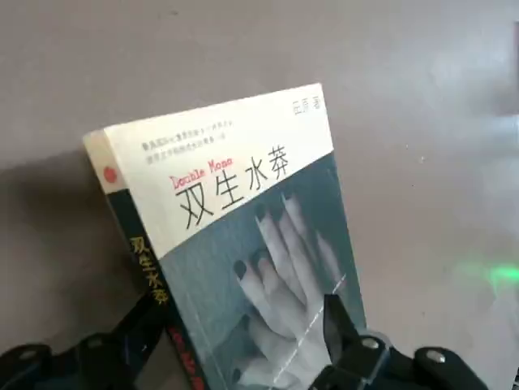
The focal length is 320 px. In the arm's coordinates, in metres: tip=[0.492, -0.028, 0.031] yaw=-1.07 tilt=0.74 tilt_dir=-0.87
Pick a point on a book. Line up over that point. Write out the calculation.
Book: at (222, 192)
Spot straight below the gripper: (244, 301)
Gap right in the picture ≈ -0.013 m
Gap up in the picture ≈ 0.053 m
Picture right, in the arm's axes = (cos(yaw), sin(yaw)) = (cos(-1.07), sin(-1.07)) = (0.480, -0.877)
Picture up, in the arm's axes = (-sin(yaw), cos(yaw)) = (0.877, 0.480)
Move = gap right * picture right + gap up * picture up = -0.013 * (0.480, -0.877) + 0.053 * (0.877, 0.480) = (0.040, 0.037) m
New position = tip + move = (0.492, -0.028) + (0.040, 0.037) = (0.532, 0.009) m
Distance to move = sqrt(0.040^2 + 0.037^2) = 0.054 m
Lined up already (within 0.02 m)? 0.054 >= 0.02, so no
